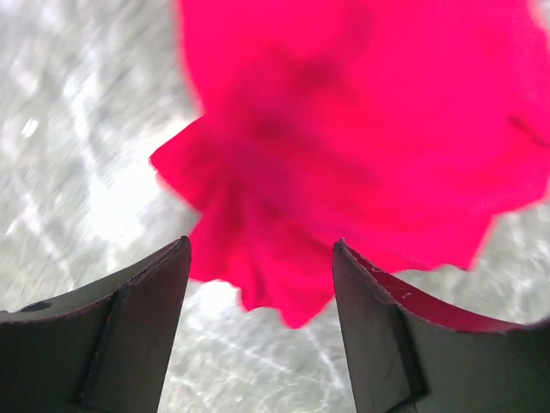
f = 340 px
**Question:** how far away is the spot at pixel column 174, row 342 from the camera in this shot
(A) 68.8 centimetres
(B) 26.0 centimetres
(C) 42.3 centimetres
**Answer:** B

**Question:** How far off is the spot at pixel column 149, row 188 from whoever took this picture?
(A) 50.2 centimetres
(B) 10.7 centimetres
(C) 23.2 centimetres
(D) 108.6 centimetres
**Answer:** C

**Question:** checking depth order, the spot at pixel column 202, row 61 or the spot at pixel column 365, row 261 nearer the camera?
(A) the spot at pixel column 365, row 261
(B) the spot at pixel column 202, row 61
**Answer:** A

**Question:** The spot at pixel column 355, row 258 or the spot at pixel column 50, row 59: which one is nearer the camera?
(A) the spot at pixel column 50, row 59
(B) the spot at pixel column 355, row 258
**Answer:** B

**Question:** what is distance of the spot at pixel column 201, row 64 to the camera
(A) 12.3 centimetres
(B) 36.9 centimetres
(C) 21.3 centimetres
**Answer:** C

